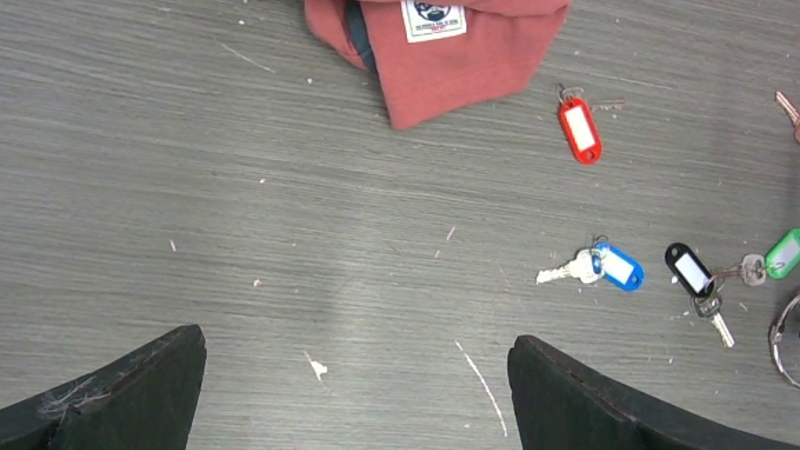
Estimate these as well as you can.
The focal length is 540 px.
If the robot must leave behind whichever item appears nearer the bottom of the photo, which of the red-tagged key at x=575, y=118 or the green-tagged key at x=781, y=256 does it take? -> The red-tagged key.
To crop away whatever lies beyond the red-tagged key at x=575, y=118, on the side opposite the green-tagged key at x=781, y=256, which edge of the image would you trim, left or right? -> Left.
If the robot must leave behind whichever item appears nearer the top of the photo, which of the green-tagged key at x=781, y=256 or the red-tagged key at x=575, y=118 does it take? -> The green-tagged key.
From the camera's view, if a tape measure were pulled out from the green-tagged key at x=781, y=256 to reach the gripper, which way would it extend, left or right? -> Left.
If this photo were rotated 180 degrees, which side would the red-tagged key at x=575, y=118 be on, right or left? -> Left.
Turn this photo upside down. Is the blue-tagged key at x=621, y=269 then to the right or left of the gripper? -> Left.
